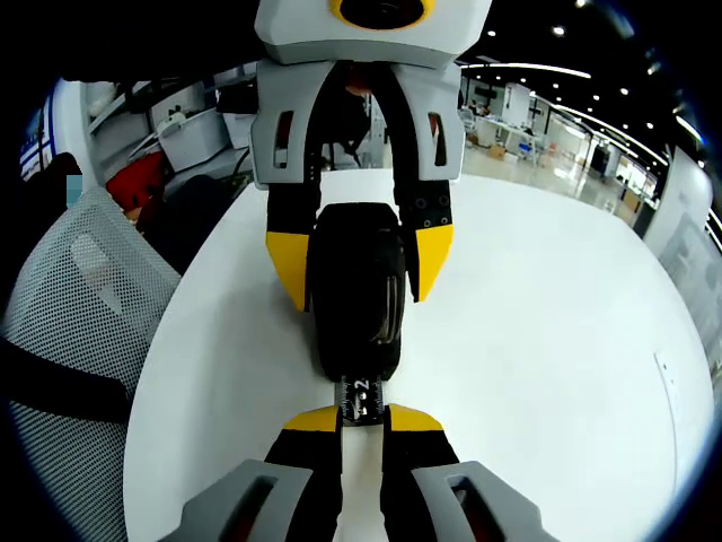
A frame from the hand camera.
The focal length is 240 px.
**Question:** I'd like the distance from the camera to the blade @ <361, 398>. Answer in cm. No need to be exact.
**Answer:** That's 12 cm.

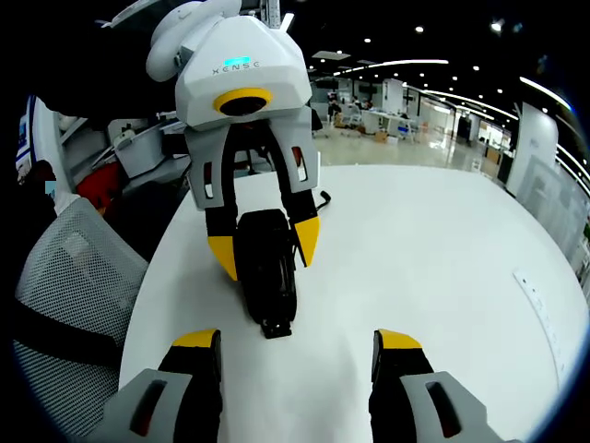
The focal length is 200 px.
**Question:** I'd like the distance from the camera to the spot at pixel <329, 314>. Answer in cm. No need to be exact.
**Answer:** That's 18 cm.

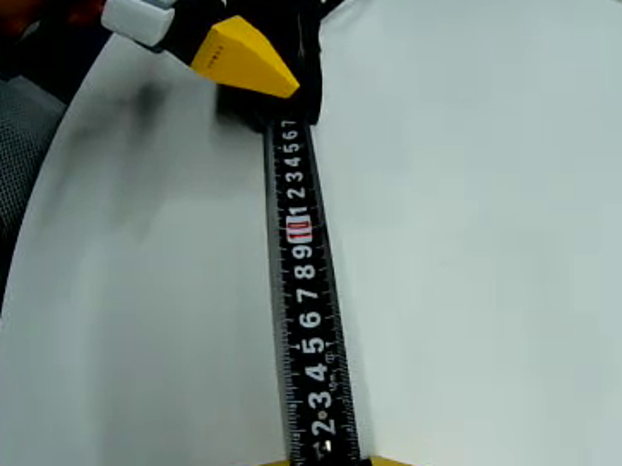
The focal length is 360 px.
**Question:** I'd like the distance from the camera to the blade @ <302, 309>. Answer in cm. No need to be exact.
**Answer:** That's 13 cm.

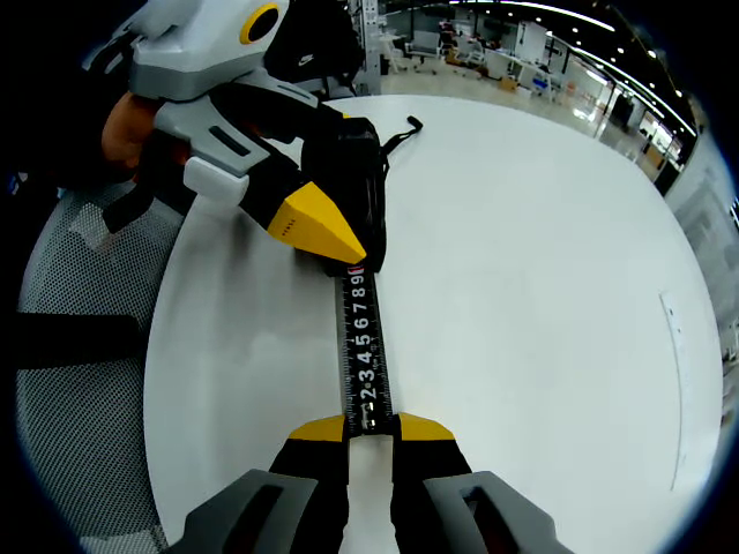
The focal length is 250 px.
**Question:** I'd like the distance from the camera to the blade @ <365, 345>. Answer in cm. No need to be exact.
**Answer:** That's 12 cm.

